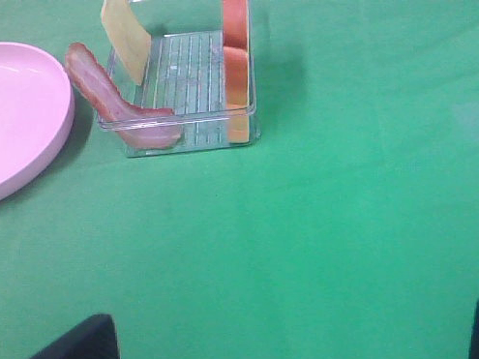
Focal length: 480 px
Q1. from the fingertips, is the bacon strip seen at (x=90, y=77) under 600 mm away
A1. yes

